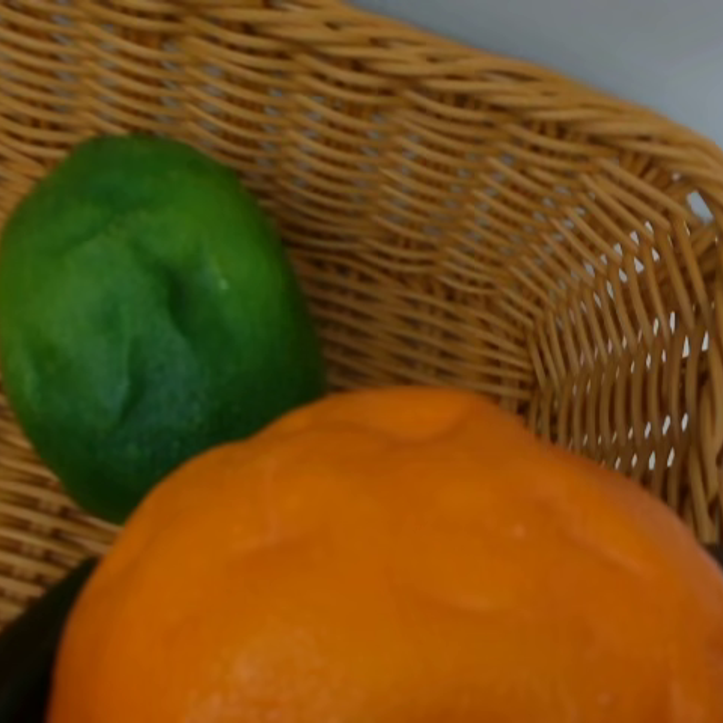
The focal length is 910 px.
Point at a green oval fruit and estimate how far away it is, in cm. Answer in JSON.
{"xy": [155, 332], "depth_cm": 17.3}
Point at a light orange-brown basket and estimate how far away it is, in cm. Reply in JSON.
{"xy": [493, 229], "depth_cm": 23.8}
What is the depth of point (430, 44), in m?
0.198
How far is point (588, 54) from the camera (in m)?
0.228
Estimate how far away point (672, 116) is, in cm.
24.4
